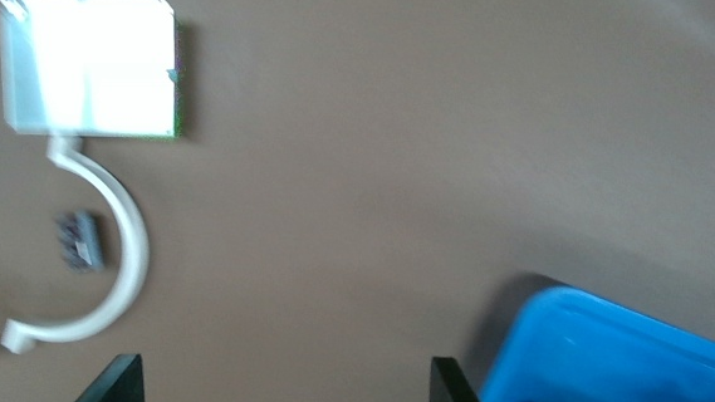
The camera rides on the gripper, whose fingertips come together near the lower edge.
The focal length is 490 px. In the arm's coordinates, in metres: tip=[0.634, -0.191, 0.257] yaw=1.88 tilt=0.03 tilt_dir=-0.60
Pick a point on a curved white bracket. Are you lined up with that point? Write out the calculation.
Curved white bracket: pixel (20, 337)
Spot straight below the gripper: (311, 239)
Offset right in the picture ~ -0.259 m
Offset up in the picture ~ -0.083 m
Picture right, in the arm's axes = (cos(yaw), sin(yaw)) = (cos(1.88), sin(1.88)) = (-0.304, 0.953)
Picture up, in the arm's axes = (-sin(yaw), cos(yaw)) = (-0.953, -0.304)
Move = offset right * picture right + offset up * picture up = -0.259 * (-0.304, 0.953) + (-0.083) * (-0.953, -0.304) = (0.158, -0.222) m
Target = tip + move = (0.634, -0.191) + (0.158, -0.222) = (0.792, -0.413) m
Distance to move = sqrt(0.158**2 + (-0.222)**2) = 0.272 m
Lined up (within 0.02 m)? 0.272 >= 0.02, so no
